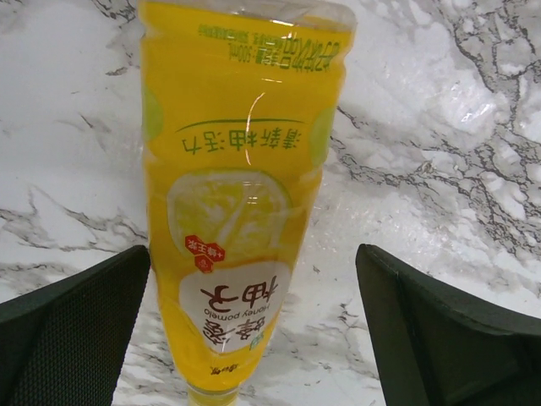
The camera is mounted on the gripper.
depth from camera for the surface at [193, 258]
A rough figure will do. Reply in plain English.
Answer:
Relative to the camera, the surface at [193, 258] sits at a depth of 134 millimeters.
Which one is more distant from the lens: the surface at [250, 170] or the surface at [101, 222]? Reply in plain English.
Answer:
Of the surface at [250, 170] and the surface at [101, 222], the more distant from the viewpoint is the surface at [101, 222].
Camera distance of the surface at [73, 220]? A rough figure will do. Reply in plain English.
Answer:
The surface at [73, 220] sits 190 millimeters from the camera.
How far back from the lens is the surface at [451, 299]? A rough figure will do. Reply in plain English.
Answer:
The camera is separated from the surface at [451, 299] by 89 millimeters.
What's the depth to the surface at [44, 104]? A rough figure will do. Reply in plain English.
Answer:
The range from the camera to the surface at [44, 104] is 165 millimeters.
